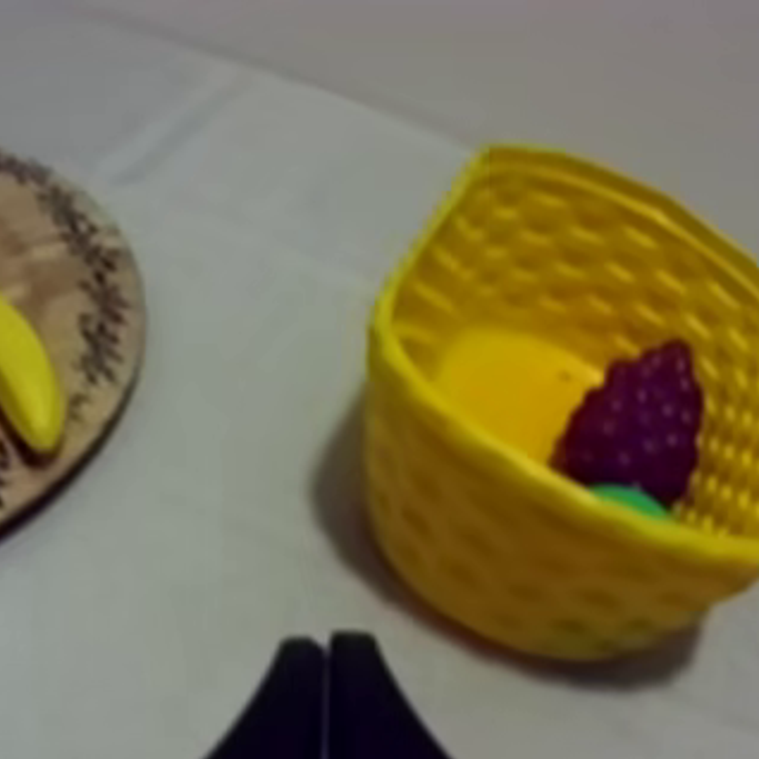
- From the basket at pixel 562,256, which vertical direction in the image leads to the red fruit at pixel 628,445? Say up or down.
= down
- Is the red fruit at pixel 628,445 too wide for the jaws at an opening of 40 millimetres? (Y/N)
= Y
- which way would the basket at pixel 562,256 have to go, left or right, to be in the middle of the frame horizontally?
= left
